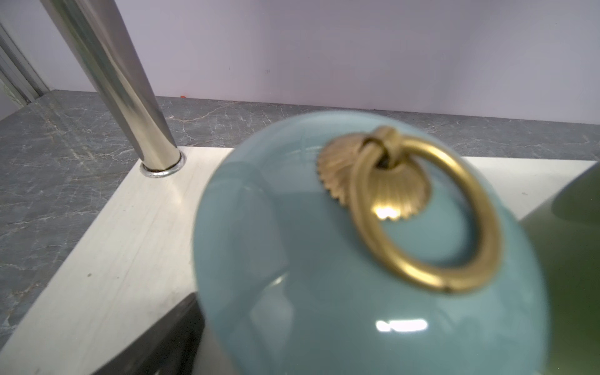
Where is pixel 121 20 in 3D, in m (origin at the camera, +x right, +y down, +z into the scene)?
(-0.095, -0.080, 0.110)

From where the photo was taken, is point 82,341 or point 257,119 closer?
point 82,341

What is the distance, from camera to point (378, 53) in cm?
34.1

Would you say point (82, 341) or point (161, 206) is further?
point (161, 206)

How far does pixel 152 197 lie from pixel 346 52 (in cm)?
33.5

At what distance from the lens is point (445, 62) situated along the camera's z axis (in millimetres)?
351

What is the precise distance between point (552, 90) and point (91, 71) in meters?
0.642

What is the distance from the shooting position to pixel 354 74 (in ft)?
1.185

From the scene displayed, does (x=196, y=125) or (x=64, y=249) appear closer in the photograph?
(x=64, y=249)

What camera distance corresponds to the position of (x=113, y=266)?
0.111 meters

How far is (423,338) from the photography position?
0.090 metres

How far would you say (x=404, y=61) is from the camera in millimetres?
350

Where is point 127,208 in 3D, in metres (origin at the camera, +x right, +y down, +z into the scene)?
(-0.111, 0.014, 0.134)

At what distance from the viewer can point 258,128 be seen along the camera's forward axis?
31.8cm

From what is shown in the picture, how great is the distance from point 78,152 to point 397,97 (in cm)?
48.3

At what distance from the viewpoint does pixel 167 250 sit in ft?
0.389

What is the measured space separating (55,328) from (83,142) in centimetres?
27.2
